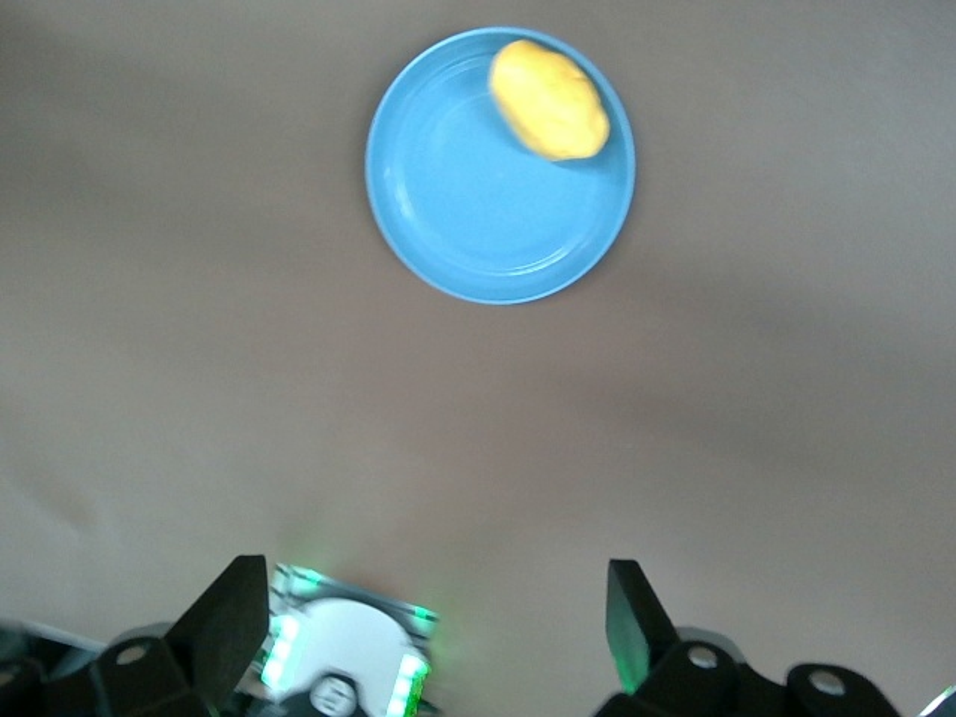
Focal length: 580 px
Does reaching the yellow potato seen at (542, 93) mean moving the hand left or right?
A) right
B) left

A

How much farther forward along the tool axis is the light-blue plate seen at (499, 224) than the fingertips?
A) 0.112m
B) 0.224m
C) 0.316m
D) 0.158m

C

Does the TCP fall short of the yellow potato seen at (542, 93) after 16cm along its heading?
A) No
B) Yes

B

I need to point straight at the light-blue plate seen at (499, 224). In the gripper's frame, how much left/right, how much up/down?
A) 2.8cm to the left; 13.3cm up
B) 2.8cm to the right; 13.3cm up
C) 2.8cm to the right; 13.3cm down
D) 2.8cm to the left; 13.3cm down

B

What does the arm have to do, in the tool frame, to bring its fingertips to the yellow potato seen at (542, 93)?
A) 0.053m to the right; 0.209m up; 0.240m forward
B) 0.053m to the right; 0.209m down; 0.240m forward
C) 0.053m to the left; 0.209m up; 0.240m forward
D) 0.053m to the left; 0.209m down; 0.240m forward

A

